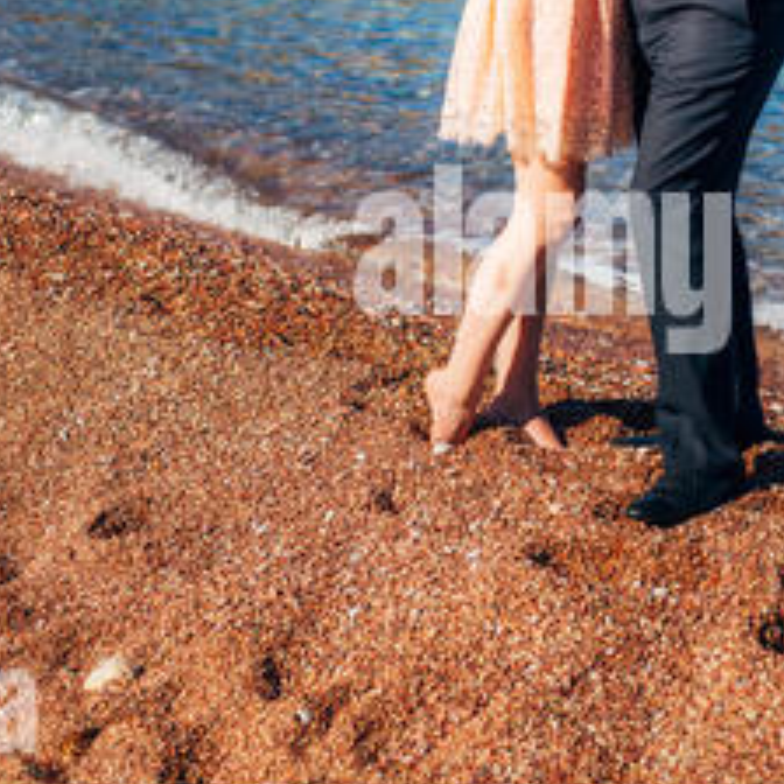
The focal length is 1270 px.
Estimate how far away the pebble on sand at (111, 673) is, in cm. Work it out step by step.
Edge pixels: (82, 687), (134, 666)
Real size ≈ 14.0 cm
Size in pixels = √((134 − 82)² + (687 − 666)²) = 56 px
Depth = focal length × real size / size in pixels = 1270 × 14.0 / 56 = 317.5 cm
